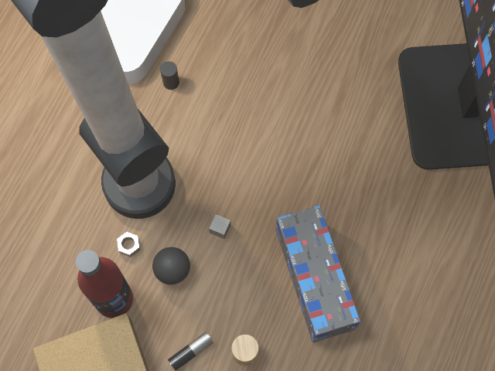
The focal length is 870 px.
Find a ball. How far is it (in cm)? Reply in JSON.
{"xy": [171, 266], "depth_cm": 129.5}
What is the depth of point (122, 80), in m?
1.018
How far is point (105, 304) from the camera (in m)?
1.234
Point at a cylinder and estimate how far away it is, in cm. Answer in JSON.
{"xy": [244, 349], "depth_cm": 126.4}
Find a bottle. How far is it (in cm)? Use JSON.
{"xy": [104, 284], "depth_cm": 117.5}
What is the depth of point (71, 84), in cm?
97.6
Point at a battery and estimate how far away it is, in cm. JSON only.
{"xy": [190, 351], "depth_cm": 128.8}
